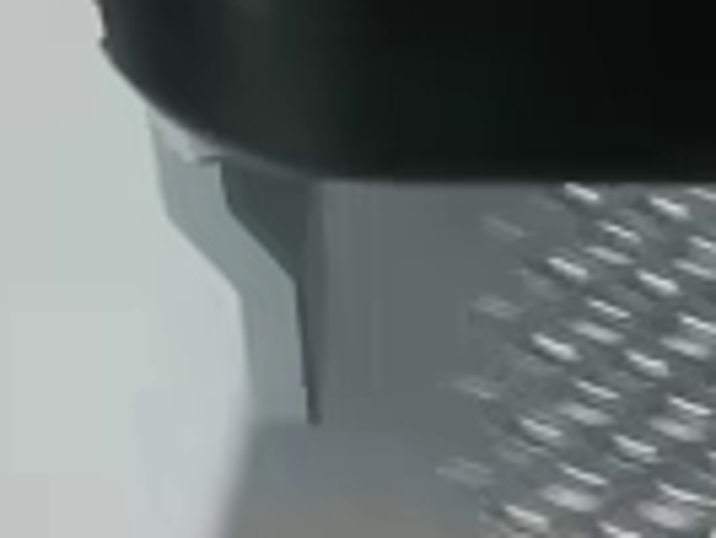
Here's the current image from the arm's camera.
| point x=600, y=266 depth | 36.2 centimetres |
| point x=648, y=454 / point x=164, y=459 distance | 10.3 centimetres |
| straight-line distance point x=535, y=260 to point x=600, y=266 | 1.4 centimetres |
